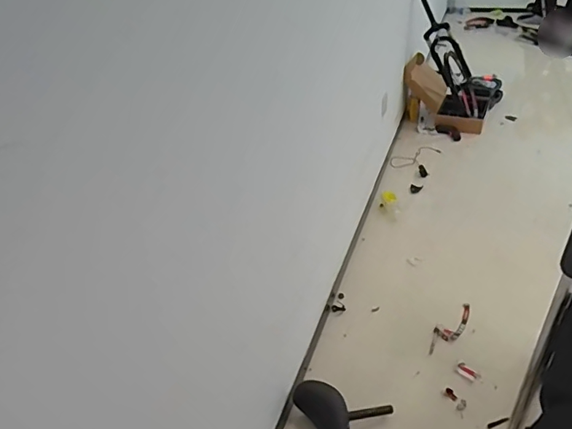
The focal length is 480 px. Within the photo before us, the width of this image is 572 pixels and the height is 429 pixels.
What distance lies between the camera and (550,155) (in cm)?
209.7

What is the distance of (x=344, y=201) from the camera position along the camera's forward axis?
1716 mm

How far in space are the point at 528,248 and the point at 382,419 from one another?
2.774 ft

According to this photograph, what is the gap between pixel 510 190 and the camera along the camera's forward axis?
1.902 metres

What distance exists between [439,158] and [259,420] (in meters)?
1.629

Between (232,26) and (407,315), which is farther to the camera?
(407,315)

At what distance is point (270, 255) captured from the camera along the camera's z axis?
1.111 metres

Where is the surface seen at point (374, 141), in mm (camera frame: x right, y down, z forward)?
(368, -301, 1947)

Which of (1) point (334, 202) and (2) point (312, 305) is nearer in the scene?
(2) point (312, 305)

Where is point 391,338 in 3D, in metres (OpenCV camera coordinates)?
(0.307, 0.363, 1.368)

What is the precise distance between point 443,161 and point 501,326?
42.15 inches

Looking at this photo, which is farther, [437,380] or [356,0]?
[356,0]

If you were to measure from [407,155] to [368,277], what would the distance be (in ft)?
2.970

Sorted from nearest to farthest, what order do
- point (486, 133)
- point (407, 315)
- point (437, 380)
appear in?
point (437, 380) < point (407, 315) < point (486, 133)

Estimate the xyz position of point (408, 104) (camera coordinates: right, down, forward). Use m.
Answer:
(0.687, -0.611, 2.611)

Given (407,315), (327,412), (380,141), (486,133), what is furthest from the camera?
(486,133)

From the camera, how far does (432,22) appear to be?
235.5cm

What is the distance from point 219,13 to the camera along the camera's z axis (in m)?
0.891

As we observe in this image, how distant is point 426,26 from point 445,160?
0.701m

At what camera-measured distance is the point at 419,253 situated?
5.654 feet

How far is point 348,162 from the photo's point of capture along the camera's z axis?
174.5 centimetres

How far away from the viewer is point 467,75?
8.510ft

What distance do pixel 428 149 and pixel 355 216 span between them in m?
0.793
